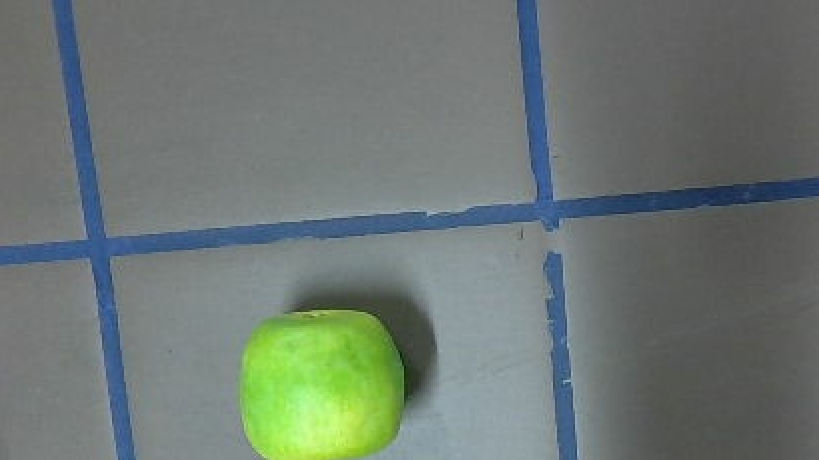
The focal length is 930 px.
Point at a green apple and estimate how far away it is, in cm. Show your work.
Position in the image: (321, 391)
Edge pixels: (241, 388), (403, 388)
Span in the image = 403 - 241 = 162 px
Actual span: about 7.4 cm
Distance = focal length * actual span / span in the image = 930 * 7.4 / 162 = 42.5 cm
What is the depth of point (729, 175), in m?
0.476
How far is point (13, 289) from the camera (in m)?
0.496
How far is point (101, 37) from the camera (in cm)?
47.8
